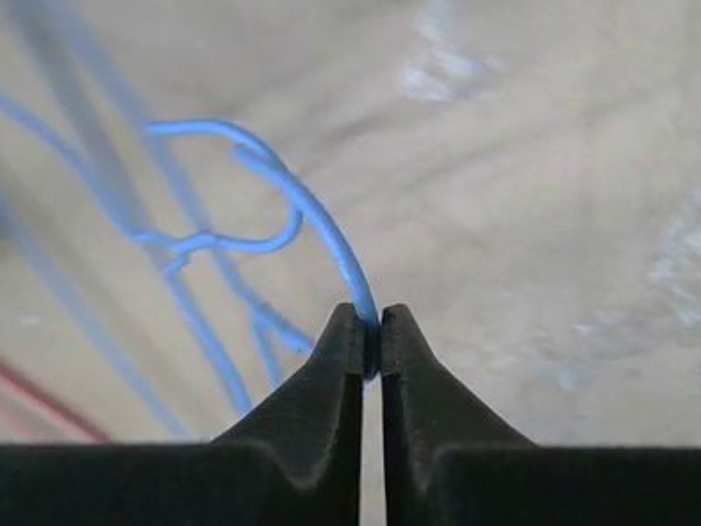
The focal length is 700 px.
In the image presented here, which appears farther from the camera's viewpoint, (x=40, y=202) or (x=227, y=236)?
(x=40, y=202)

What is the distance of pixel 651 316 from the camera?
260mm

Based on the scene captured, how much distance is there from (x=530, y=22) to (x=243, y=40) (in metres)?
0.108

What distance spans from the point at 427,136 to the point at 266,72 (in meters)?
0.067

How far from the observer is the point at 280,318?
325mm

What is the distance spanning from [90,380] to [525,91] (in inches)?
11.24

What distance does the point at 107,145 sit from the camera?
0.314 metres

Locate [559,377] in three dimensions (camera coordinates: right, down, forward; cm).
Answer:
(8.6, 4.7, 28.7)

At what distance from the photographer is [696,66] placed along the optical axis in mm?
216

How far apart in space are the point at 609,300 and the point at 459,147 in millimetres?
82

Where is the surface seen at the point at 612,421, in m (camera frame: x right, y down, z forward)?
(0.109, 0.066, 0.288)

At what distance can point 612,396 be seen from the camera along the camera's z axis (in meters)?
0.282

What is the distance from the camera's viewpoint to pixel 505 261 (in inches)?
10.68

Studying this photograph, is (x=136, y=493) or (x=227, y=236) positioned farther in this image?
(x=227, y=236)

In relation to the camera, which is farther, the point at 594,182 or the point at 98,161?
the point at 98,161

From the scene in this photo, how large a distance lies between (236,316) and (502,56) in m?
0.173

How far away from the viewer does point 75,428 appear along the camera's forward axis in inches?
16.52

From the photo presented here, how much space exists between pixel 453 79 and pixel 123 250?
18.3 centimetres

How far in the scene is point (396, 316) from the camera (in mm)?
136

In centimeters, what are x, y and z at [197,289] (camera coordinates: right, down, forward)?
(-7.2, 1.2, 33.5)

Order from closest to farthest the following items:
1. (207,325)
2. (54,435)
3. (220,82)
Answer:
(220,82) < (207,325) < (54,435)

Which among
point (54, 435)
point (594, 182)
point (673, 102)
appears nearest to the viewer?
point (673, 102)

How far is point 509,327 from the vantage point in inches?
11.21
